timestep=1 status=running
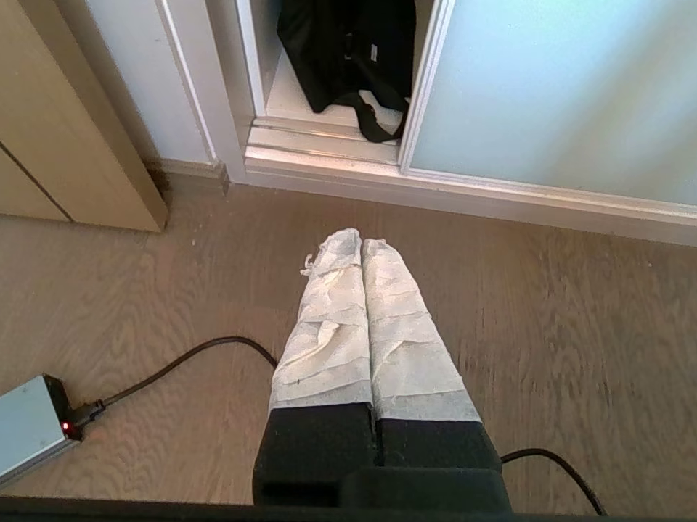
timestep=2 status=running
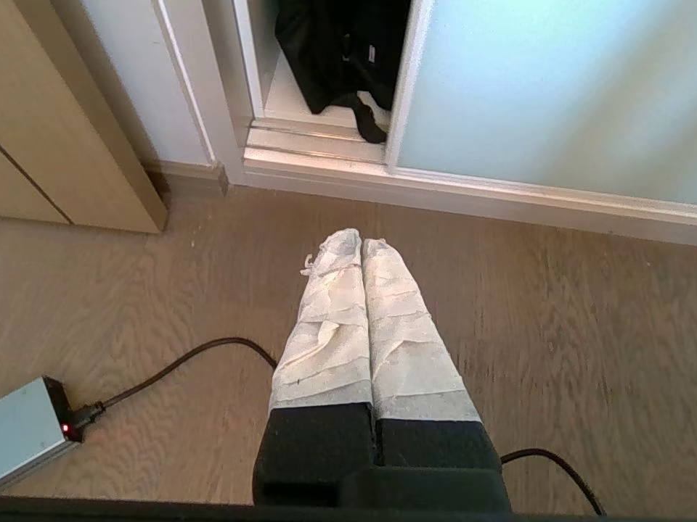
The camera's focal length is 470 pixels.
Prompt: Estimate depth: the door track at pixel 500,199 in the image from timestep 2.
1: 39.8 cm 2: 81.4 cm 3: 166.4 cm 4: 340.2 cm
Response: 2

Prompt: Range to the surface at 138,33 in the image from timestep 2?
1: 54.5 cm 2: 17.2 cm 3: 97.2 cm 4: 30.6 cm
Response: 1

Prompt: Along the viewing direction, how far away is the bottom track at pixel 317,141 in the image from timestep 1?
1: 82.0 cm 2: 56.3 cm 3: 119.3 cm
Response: 1

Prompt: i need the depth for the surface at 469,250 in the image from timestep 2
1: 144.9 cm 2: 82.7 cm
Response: 2

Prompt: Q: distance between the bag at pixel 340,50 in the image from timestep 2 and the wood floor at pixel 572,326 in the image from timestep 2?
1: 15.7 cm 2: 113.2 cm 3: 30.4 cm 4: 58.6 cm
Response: 4

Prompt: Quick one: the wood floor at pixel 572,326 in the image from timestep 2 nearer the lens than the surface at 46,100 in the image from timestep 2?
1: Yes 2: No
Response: 2

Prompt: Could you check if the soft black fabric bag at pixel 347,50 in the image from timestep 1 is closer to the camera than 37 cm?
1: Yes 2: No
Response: 2

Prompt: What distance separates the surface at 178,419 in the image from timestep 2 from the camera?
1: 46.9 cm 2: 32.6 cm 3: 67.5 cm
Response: 3

